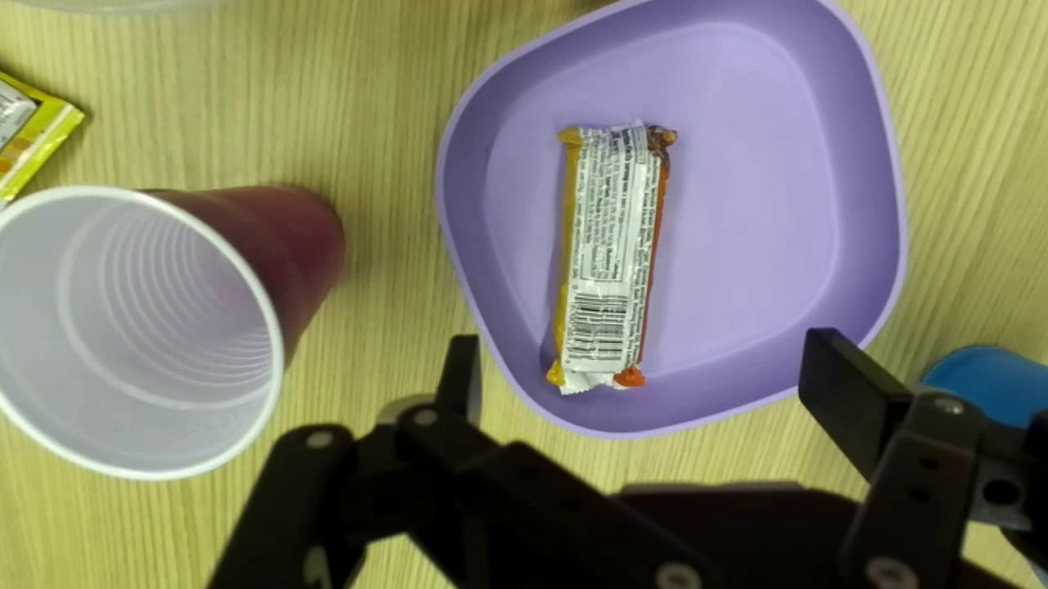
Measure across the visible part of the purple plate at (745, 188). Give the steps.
Real size: about 18.5 cm
Edges: (458, 276), (894, 140)
Size in pixels = sqrt((894 - 458)^2 + (276 - 140)^2) = 457 px
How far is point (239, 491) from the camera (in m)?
0.332
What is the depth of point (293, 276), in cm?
20.0
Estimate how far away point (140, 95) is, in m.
0.264
